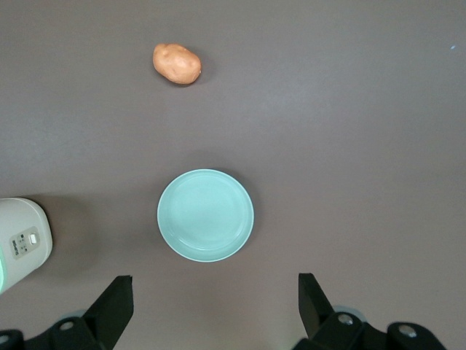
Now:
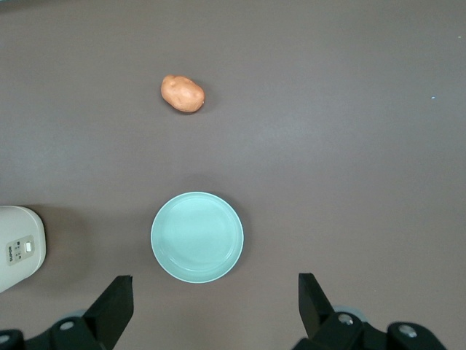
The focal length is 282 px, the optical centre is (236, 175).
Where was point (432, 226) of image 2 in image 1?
[449, 188]
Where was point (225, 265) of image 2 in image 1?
[236, 242]
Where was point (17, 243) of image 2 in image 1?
[21, 236]
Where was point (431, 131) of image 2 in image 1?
[450, 86]
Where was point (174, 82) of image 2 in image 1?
[166, 52]
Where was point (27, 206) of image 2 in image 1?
[26, 197]
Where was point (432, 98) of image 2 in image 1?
[452, 48]
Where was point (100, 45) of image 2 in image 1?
[80, 15]
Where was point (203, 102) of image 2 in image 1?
[200, 71]
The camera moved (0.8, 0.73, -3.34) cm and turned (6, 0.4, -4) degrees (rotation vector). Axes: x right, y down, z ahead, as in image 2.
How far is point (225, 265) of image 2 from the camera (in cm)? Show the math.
Match in image 1: (236, 242)
Lens distortion: small
Corrected for the turn = (236, 242) rotated by (-6, -0.4, 4) degrees = (228, 274)
Disparity in y = 274 - 265 = 9 px, too small to triangulate
Estimated depth ≈ 61.2 cm
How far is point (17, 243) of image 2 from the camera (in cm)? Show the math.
Match in image 1: (21, 236)
Lens distortion: small
Corrected for the turn = (21, 236) rotated by (-6, -0.4, 4) degrees = (7, 252)
Disparity in x = 7 - 17 = -10 px
Pixels from centre = 7 - 236 = -229 px
Depth = (focal length × move right - pixels from centre × move ahead) / disparity = (282 × 0.8 - (-229) × (-3.34)) / (-10) = (225.6 - 764.86) / (-10) = -539.26 / (-10) = 53.9 cm
